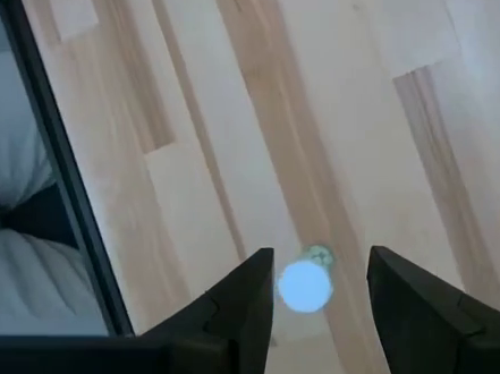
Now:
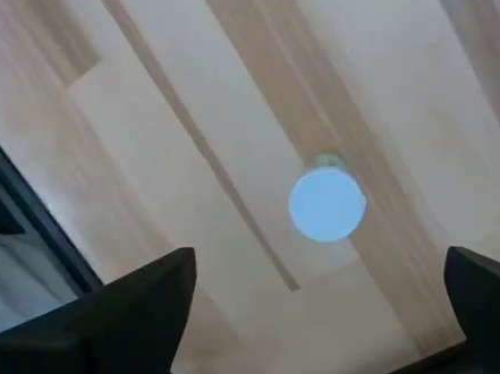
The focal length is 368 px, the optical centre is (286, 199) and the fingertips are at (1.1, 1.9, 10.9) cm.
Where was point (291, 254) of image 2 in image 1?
[276, 316]
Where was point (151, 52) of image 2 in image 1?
[210, 145]
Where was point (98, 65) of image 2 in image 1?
[170, 144]
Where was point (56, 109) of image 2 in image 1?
[131, 165]
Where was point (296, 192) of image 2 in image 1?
[284, 274]
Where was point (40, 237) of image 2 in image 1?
[86, 251]
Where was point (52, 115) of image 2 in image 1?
[127, 169]
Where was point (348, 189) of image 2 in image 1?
[320, 277]
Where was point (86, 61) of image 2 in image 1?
[163, 138]
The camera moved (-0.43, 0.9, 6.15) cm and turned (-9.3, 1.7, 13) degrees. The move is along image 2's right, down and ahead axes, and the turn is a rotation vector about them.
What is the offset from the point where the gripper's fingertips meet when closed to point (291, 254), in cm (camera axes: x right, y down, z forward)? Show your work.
In image 1: (276, 316)
Lens distortion: small
Corrected for the turn = (276, 316) rotated by (9.3, -1.7, -13) degrees = (285, 254)
Disparity in x = 285 - 291 = -6 px, too small to triangulate
Depth by eye ~ 20.3 cm
Right of the camera = (x - centre x) * depth / focal length = (291 - 286) * 20.3 / 368 = 0.3 cm
Down from the camera = (y - centre y) * depth / focal length = (254 - 199) * 20.3 / 368 = 3.0 cm
Offset = (right, down, depth) - fingertips = (0.3, 3.0, 20.3) - (1.1, 1.9, 10.9) = (-0.8, 1.1, 9.4) cm
Would the fingertips close on that exact spot? no
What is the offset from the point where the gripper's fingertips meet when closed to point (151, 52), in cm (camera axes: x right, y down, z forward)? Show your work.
In image 1: (210, 145)
Lens distortion: small
Corrected for the turn = (210, 145) rotated by (9.3, -1.7, -13) degrees = (178, 103)
Disparity in y = 103 - 52 = 51 px
Pixels from centre = 103 - 199 = -96 px
Depth = (focal length * move down - pixels from centre * move ahead) / disparity = (368 * 0.9 - (-96) * 6.15) / 51 = (331.2 - (-590.4)) / 51 = 921.6 / 51 = 18.1 cm
Right of the camera = (x - centre x) * depth / focal length = (151 - 286) * 18.1 / 368 = -6.6 cm
Down from the camera = (y - centre y) * depth / focal length = (52 - 199) * 18.1 / 368 = -7.2 cm
Offset = (right, down, depth) - fingertips = (-6.6, -7.2, 18.1) - (1.1, 1.9, 10.9) = (-7.7, -9.1, 7.2) cm
Would the fingertips close on that exact spot? no
